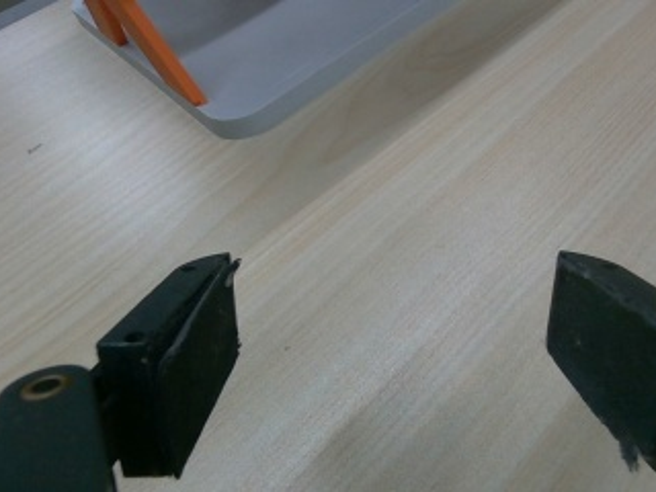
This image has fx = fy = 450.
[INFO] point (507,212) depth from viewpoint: 165 millimetres.
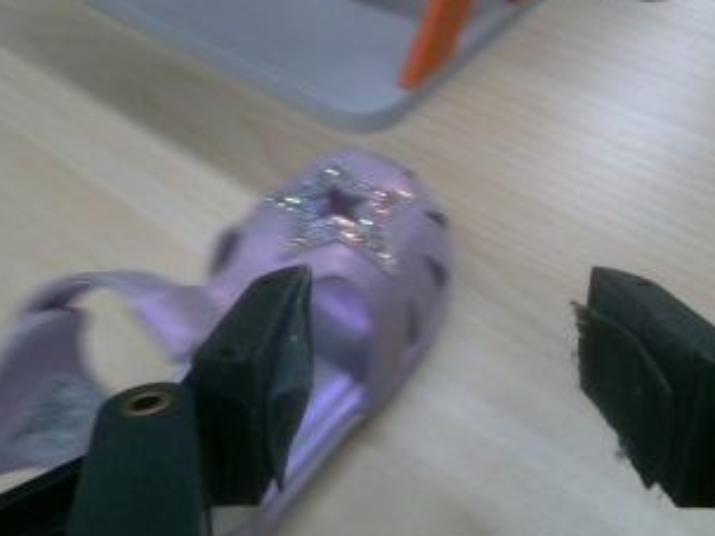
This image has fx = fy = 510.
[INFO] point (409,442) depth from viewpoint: 160 millimetres.
